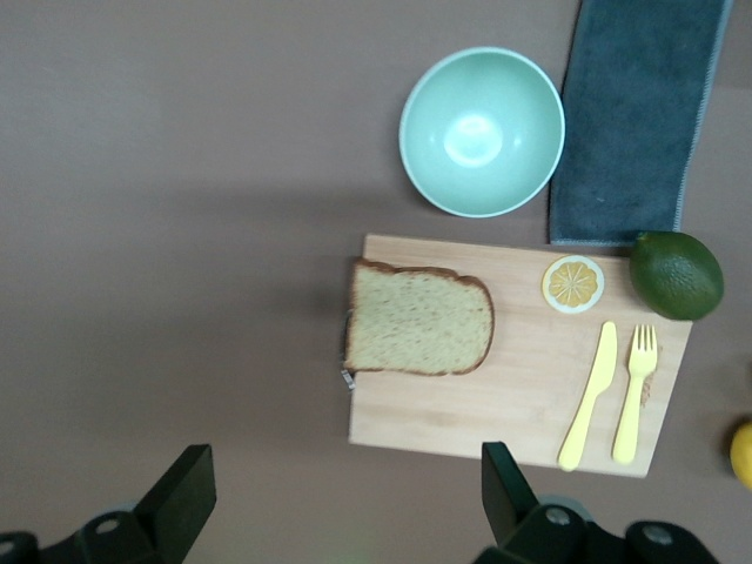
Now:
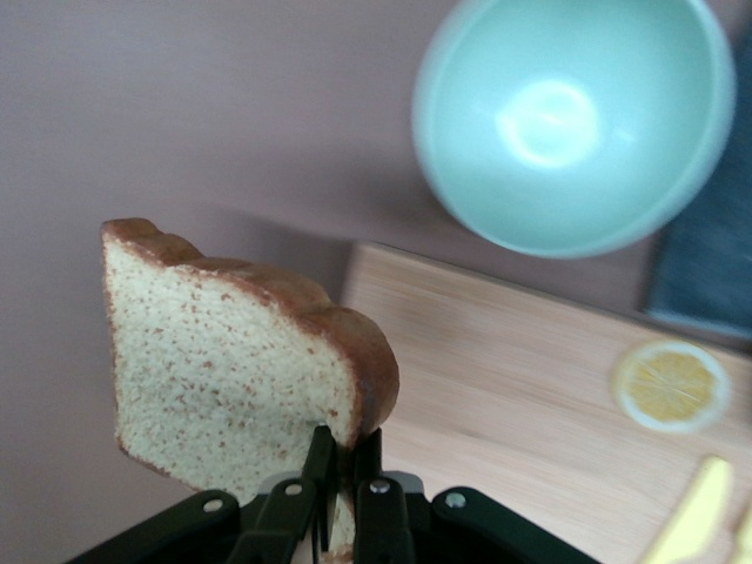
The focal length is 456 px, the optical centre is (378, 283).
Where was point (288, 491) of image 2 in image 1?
on the gripper
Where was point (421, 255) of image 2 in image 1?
[407, 235]
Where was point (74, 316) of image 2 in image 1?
[140, 336]
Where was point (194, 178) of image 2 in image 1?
[234, 210]
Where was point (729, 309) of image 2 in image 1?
[595, 231]
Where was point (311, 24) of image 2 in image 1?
[310, 95]
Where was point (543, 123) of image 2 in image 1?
[470, 140]
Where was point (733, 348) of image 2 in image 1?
[602, 254]
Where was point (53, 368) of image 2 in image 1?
[123, 384]
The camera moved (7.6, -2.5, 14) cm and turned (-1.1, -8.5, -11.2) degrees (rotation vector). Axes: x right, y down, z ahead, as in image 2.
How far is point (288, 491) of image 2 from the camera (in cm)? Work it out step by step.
Match in image 1: it moves with the camera, so can't triangulate
Estimated depth ~ 11.5 cm
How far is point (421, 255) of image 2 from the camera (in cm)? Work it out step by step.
Match in image 1: (407, 235)
Lens distortion: small
With the camera's turn undone = (407, 235) rotated by (1.1, 8.5, 11.2) degrees = (486, 238)
Shift in x = 486 - 421 = 65 px
Pixels from centre = 486 - 378 = 108 px
Depth = (focal length * move right - pixels from centre * move ahead) / shift = (456 * 7.6 - 108 * 14) / 65 = (3465.6 - 1512) / 65 = 1953.6 / 65 = 30.1 cm
